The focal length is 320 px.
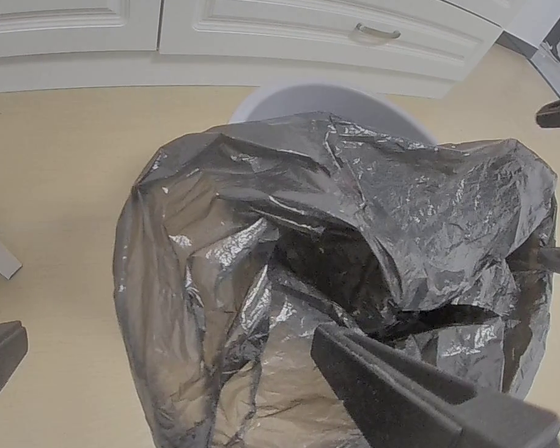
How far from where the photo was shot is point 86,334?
30.8 centimetres

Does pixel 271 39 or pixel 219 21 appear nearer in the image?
pixel 219 21

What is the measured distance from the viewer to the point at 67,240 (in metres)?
0.34

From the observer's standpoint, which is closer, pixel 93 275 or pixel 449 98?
pixel 93 275

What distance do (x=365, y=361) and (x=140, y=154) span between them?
1.434 feet

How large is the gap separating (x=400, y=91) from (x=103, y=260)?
762mm

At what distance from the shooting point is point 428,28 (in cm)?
58.0

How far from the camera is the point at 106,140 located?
0.41 meters

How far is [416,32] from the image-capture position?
0.58 m

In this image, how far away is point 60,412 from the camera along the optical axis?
0.26 metres

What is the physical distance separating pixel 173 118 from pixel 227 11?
0.636 feet

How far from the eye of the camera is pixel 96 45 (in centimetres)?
36.5

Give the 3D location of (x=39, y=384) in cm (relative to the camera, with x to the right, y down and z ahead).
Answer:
(-24.3, 19.0, 26.3)

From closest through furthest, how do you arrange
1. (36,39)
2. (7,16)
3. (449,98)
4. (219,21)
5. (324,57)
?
(7,16) < (36,39) < (219,21) < (324,57) < (449,98)

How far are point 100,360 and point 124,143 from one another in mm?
309

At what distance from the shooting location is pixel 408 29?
56.5 centimetres

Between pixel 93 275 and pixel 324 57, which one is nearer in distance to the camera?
pixel 93 275

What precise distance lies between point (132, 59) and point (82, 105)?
11.7 centimetres

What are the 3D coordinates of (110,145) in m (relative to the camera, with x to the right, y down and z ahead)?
(-0.249, -0.115, 0.415)

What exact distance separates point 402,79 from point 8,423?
0.94 meters

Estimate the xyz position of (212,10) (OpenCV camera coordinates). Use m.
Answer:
(-0.081, -0.311, 0.394)

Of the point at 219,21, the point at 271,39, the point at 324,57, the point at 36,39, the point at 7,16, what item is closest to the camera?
the point at 7,16

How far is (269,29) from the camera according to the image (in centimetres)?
46.8
